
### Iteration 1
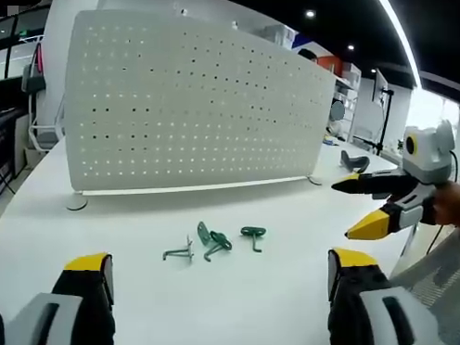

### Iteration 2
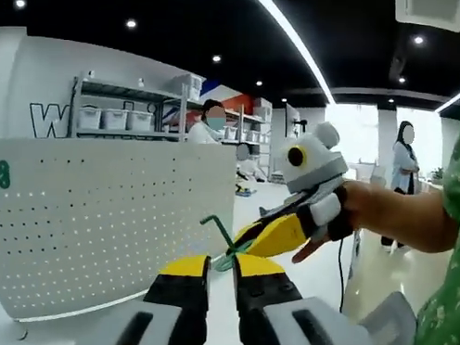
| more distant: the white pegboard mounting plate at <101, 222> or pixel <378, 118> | pixel <378, 118> |
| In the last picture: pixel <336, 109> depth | 4918mm |

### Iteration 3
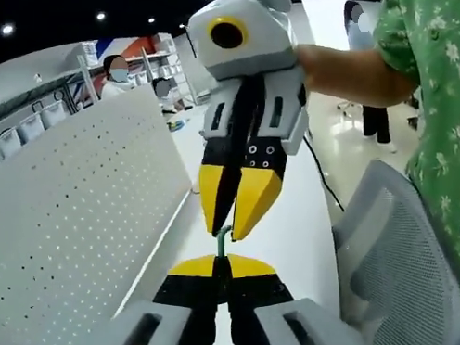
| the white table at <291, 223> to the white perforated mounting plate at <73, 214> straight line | 445mm |
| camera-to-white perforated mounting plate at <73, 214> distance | 255mm |
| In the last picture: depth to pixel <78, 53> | 1702mm |
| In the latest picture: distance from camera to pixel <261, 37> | 110mm |
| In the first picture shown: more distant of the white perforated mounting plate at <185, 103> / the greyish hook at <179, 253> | the white perforated mounting plate |
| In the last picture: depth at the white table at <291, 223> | 423mm |
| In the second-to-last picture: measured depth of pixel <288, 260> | 602mm |
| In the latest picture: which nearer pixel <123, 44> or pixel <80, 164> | pixel <80, 164> |
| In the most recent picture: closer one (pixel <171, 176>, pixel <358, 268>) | pixel <358, 268> |
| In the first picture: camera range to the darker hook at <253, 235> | 336mm |
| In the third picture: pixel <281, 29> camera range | 104mm |
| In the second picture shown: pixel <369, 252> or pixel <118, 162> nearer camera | pixel <118, 162> |
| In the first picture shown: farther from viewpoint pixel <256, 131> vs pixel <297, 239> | pixel <256, 131> |
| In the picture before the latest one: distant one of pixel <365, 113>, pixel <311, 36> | pixel <365, 113> |
